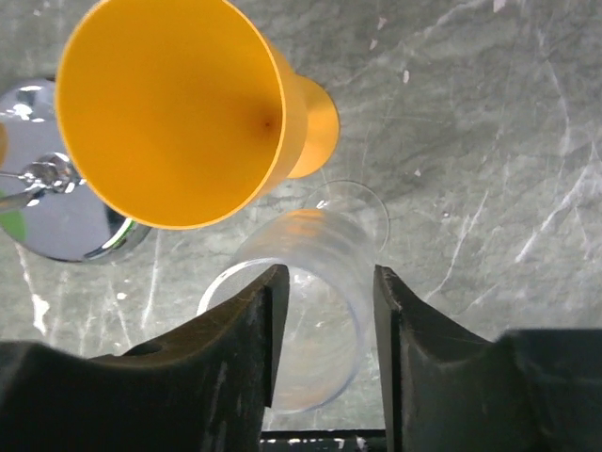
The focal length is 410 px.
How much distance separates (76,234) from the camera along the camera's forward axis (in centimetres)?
33.6

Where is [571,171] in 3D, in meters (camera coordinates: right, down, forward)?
(0.189, -0.038, 0.264)

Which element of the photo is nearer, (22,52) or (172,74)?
(172,74)

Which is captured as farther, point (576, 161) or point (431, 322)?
point (576, 161)

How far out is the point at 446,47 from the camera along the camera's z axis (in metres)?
0.27

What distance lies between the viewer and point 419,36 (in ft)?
0.88

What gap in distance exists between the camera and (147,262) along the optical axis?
1.152 ft

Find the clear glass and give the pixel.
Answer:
(321, 245)

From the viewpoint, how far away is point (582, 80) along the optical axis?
25.1 cm

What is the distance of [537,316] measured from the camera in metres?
0.29

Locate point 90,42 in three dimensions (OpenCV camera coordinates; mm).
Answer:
(-74, -65, 152)

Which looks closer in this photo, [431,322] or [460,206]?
[431,322]

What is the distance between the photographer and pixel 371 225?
11.93 inches

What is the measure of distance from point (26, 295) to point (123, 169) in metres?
0.29

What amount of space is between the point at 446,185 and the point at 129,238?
9.76 inches

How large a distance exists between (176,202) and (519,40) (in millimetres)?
242

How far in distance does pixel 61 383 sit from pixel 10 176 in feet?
1.19

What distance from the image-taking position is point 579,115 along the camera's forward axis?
25.6cm
